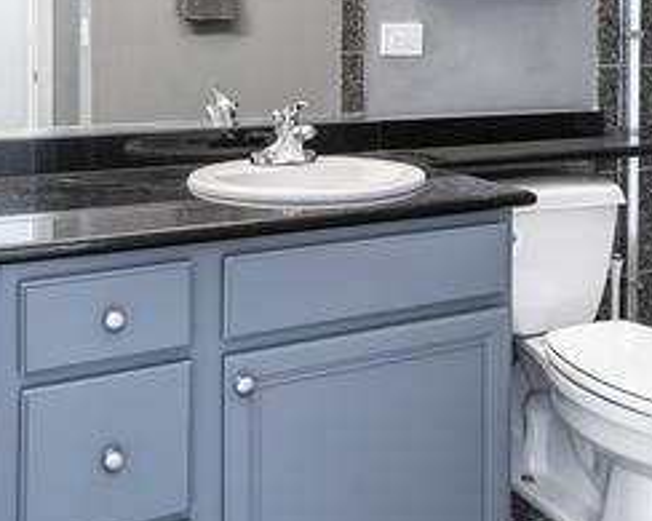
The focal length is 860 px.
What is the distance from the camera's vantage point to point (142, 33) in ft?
5.93

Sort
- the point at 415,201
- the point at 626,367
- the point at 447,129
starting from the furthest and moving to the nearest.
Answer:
the point at 447,129 → the point at 626,367 → the point at 415,201

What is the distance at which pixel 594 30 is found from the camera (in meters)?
2.47

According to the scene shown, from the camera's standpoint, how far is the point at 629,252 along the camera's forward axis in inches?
102

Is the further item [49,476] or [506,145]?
[506,145]

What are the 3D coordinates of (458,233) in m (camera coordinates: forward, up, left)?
(1.59, 0.06, -0.24)

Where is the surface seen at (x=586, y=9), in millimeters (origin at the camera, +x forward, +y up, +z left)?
(2442, 728, -751)

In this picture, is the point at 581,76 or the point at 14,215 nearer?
the point at 14,215

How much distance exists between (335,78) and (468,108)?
440 mm

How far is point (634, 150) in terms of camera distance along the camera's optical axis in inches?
88.6

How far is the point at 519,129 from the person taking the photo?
2.36 meters

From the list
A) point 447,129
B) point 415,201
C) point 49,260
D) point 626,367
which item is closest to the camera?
point 49,260

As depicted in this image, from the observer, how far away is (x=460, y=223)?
159 centimetres

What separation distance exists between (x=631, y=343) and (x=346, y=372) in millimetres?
788

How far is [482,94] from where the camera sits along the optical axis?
2.33 meters

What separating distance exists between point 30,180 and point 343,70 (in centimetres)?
80

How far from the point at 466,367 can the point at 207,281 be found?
0.54 m

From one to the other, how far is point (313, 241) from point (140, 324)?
314 millimetres

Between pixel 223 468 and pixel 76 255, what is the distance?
43 centimetres

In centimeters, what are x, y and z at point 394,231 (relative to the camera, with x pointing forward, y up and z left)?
(151, 6, -12)

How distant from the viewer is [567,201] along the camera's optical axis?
202 cm

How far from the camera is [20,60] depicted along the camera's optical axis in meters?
1.71

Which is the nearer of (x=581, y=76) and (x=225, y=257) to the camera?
(x=225, y=257)
